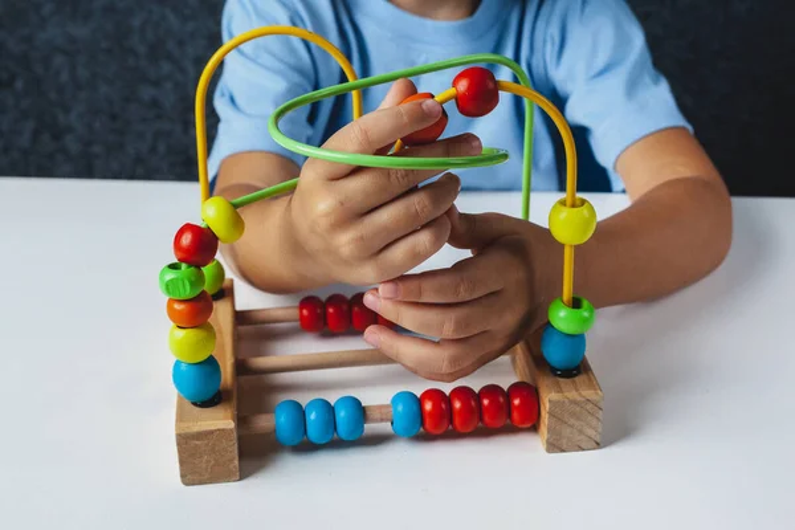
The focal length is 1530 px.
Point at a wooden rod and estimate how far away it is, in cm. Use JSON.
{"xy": [310, 362], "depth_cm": 72.3}
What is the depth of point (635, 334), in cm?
77.0
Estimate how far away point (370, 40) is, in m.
0.938
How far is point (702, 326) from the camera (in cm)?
77.6
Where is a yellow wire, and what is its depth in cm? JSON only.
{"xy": [569, 168], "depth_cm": 66.7}
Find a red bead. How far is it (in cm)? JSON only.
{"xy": [428, 130], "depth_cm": 64.5}
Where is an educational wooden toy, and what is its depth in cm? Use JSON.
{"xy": [322, 420], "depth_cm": 67.5}
